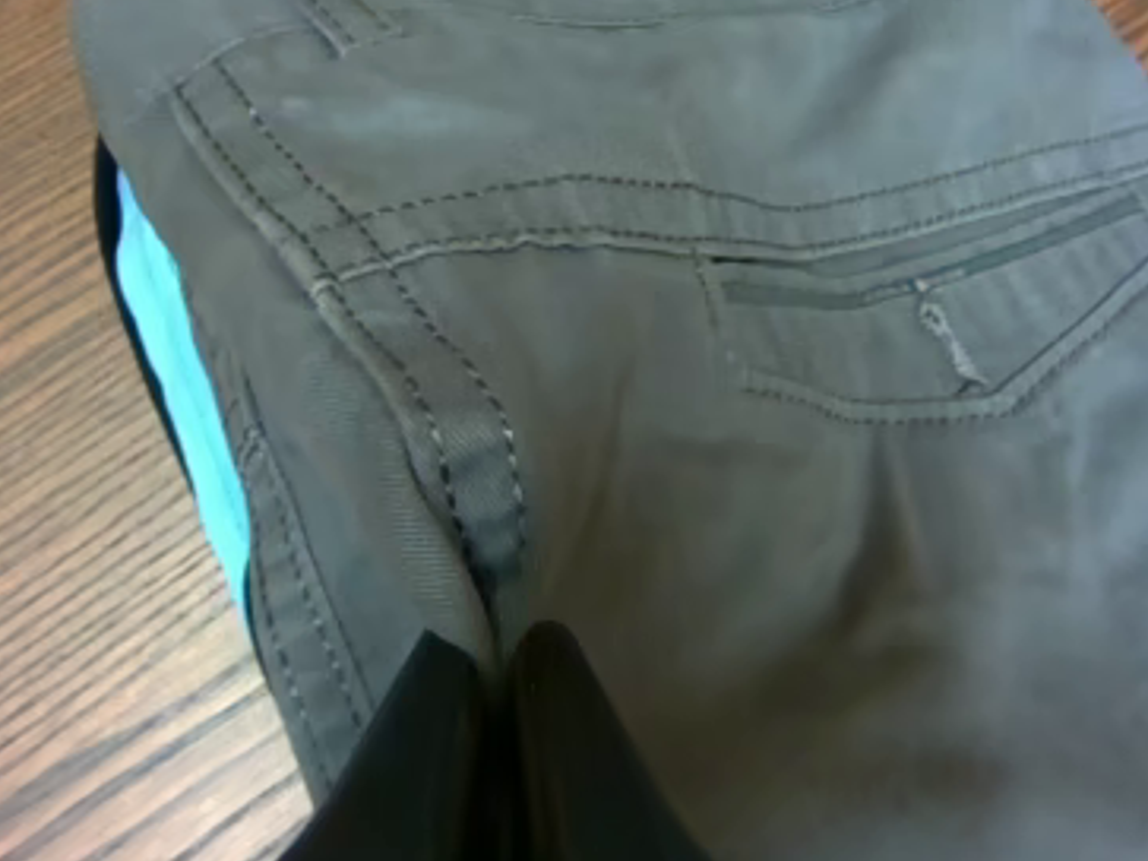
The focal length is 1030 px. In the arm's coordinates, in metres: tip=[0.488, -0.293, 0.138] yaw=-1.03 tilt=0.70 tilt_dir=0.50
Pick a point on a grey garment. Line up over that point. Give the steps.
Grey garment: pixel (773, 340)
Going straight down, the gripper lands at: (471, 625)
Offset right in the picture ~ 0.062 m
Offset up in the picture ~ 0.058 m
Picture right, in the arm's axes = (cos(yaw), sin(yaw)) = (cos(-1.03), sin(-1.03)) = (0.515, -0.857)
Picture up, in the arm's axes = (-sin(yaw), cos(yaw)) = (0.857, 0.515)
Move = offset right * picture right + offset up * picture up = 0.062 * (0.515, -0.857) + 0.058 * (0.857, 0.515) = (0.082, -0.023) m
Target = tip + move = (0.488, -0.293) + (0.082, -0.023) = (0.570, -0.316) m
Distance to move = sqrt(0.082**2 + (-0.023)**2) = 0.085 m
Lined up already (within 0.02 m)? 0.085 >= 0.02, so no
